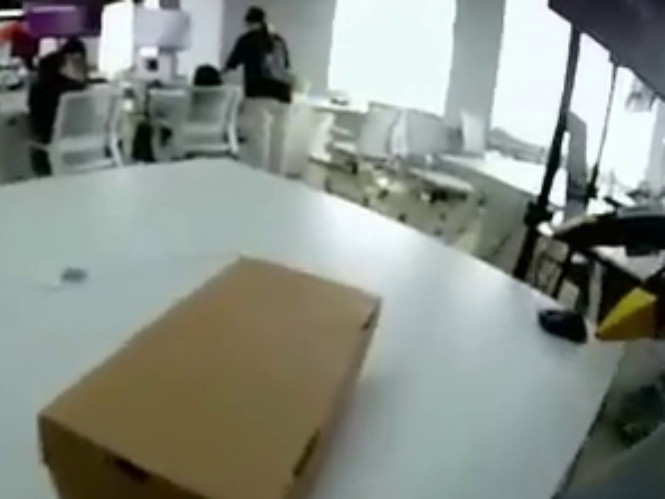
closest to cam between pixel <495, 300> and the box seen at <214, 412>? the box seen at <214, 412>
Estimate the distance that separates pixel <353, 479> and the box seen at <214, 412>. 15.1 cm
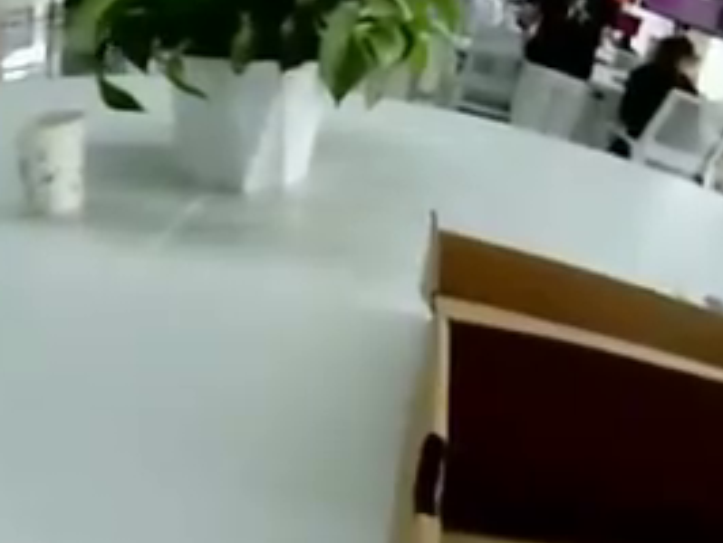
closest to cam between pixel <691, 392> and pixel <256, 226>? pixel <691, 392>
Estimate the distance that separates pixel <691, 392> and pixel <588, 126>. 287.5 cm
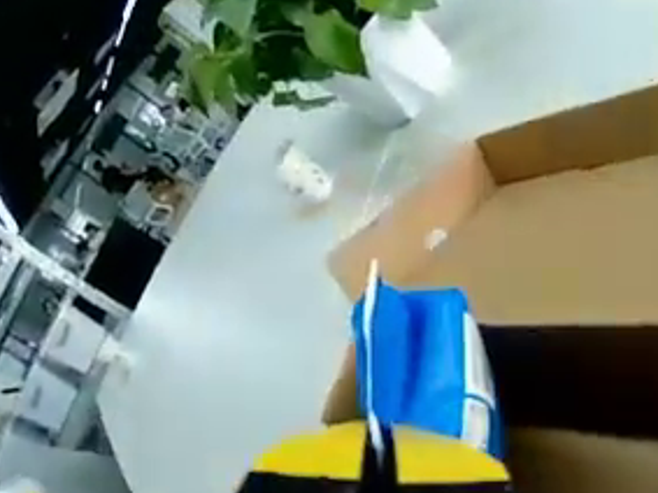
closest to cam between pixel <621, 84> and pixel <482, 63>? pixel <621, 84>
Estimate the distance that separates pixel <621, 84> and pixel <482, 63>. 22.9 cm
